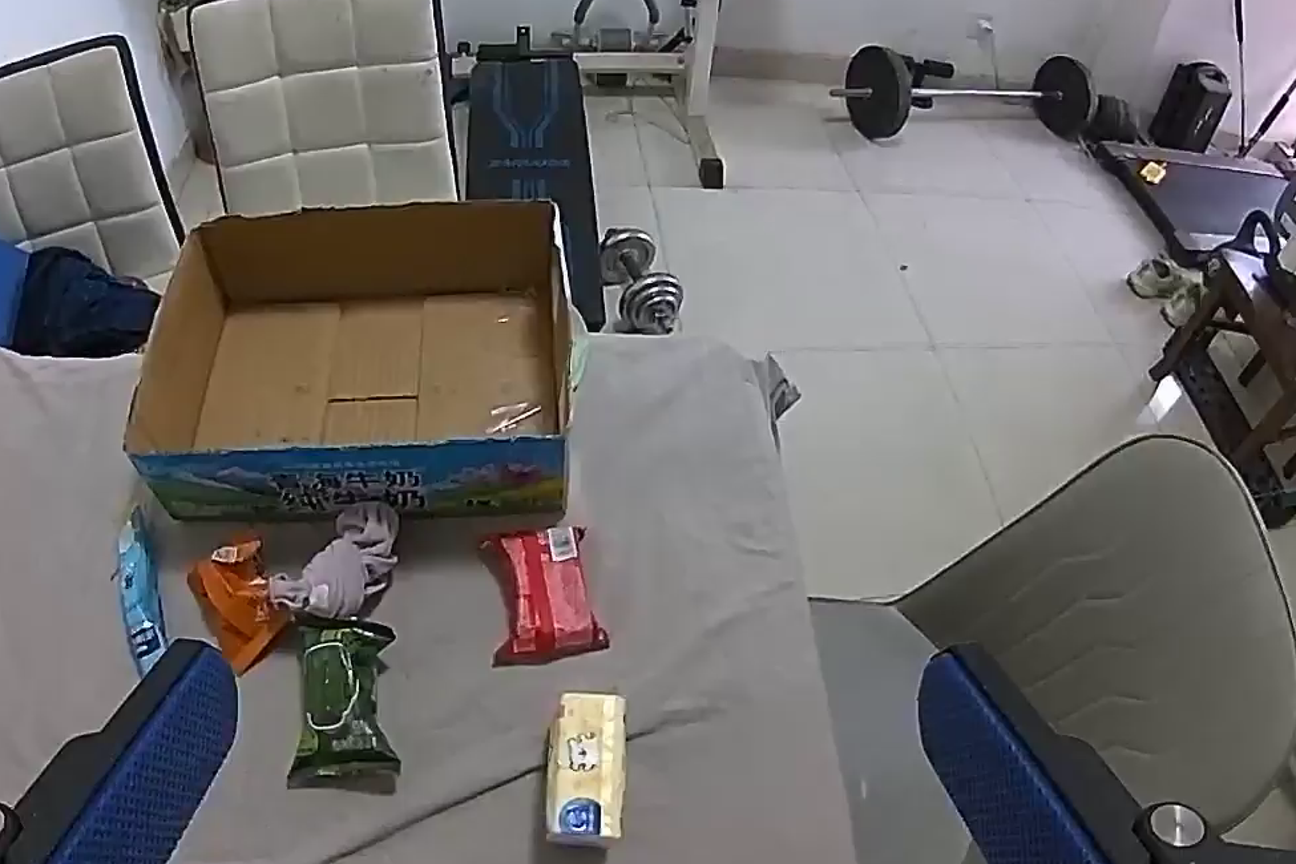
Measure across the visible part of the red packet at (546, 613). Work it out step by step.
Real span: about 9.4 cm
Opposite edges: (534, 532), (553, 659)
Span in pixels = sqrt((553 - 534)^2 + (659 - 532)^2) = 128 px
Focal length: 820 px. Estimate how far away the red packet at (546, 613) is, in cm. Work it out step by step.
Depth = focal length * real span / span in pixels = 820 * 9.4 / 128 = 60.2 cm
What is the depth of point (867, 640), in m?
0.82
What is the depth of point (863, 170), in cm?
212.1
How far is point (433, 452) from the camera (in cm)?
55.0
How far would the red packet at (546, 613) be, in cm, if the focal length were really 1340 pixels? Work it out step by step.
Depth = focal length * real span / span in pixels = 1340 * 9.4 / 128 = 98.4 cm
